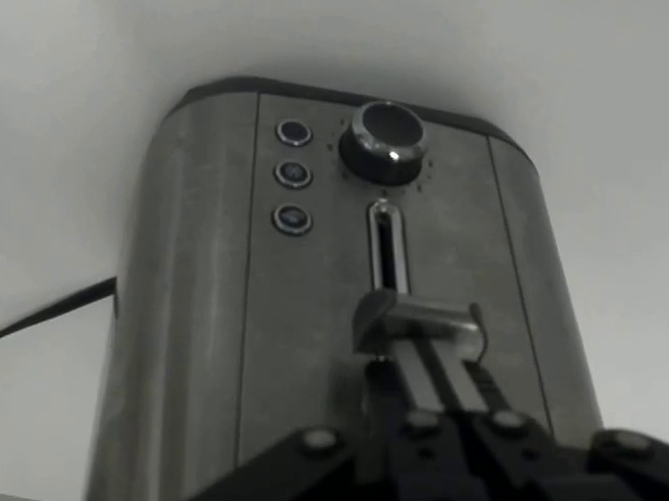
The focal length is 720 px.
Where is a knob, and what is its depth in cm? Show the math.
Position in the image: (385, 142)
Edge pixels: (345, 130), (423, 156)
Size in the image = sqrt((423 - 345)^2 + (156 - 130)^2) = 82 px
Real size: about 2.6 cm
Distance from the camera = focal length * real size / size in the image = 720 * 2.6 / 82 = 22.8 cm
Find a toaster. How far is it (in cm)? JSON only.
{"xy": [182, 280], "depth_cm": 19.8}
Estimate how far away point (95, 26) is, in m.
0.253
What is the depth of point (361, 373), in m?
0.183
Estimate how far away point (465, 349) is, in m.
0.170
